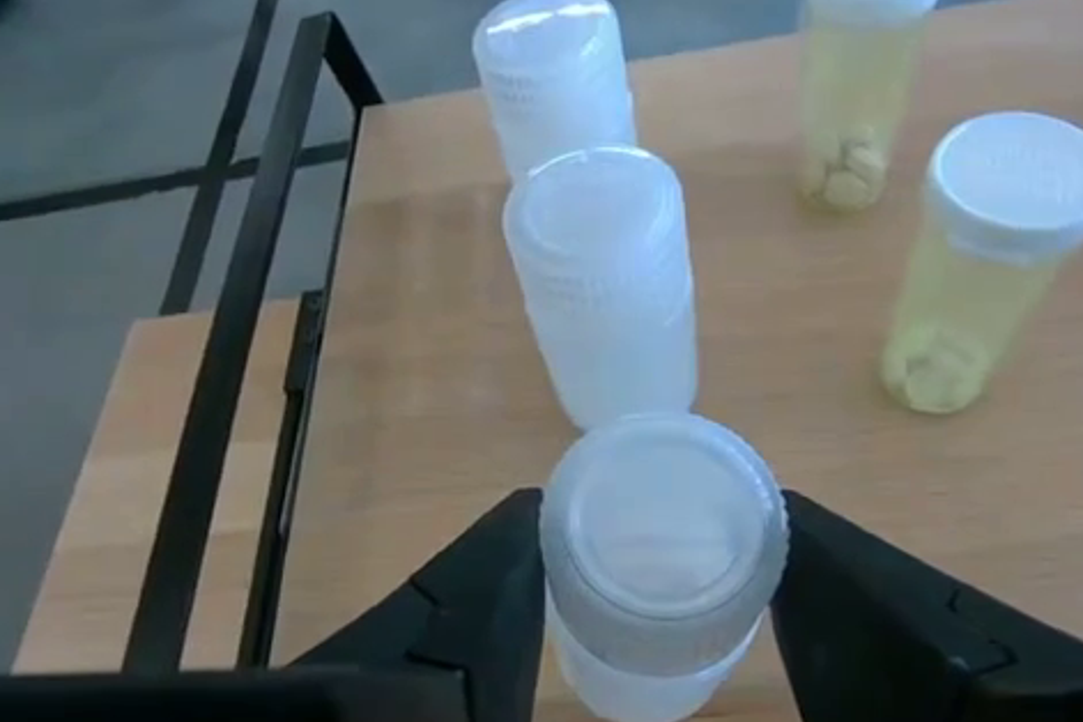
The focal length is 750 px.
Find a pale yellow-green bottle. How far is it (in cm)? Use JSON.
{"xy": [1022, 173], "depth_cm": 11.9}
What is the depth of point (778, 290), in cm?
18.8
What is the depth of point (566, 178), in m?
0.13
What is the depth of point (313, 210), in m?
1.72
